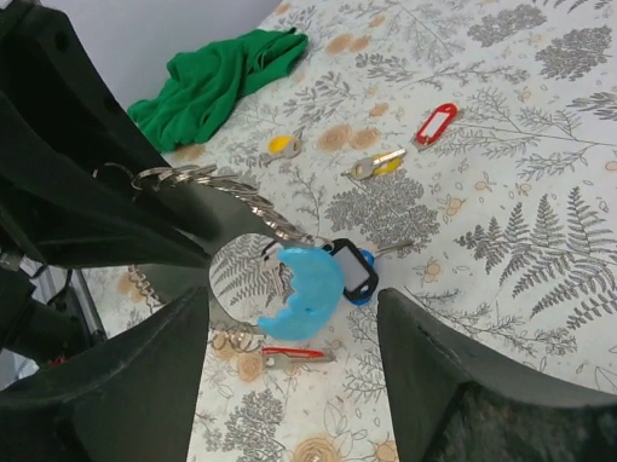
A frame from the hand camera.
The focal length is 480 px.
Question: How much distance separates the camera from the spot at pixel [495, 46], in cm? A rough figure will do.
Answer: About 46 cm.

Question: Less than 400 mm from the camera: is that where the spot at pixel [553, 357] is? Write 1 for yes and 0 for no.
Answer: 1

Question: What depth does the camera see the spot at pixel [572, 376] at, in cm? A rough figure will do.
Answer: About 27 cm.

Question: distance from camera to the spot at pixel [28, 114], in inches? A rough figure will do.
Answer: About 7 in.

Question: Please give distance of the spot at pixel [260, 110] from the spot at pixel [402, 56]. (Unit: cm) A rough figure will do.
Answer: About 20 cm.

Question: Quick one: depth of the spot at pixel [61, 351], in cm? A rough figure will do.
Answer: About 53 cm.

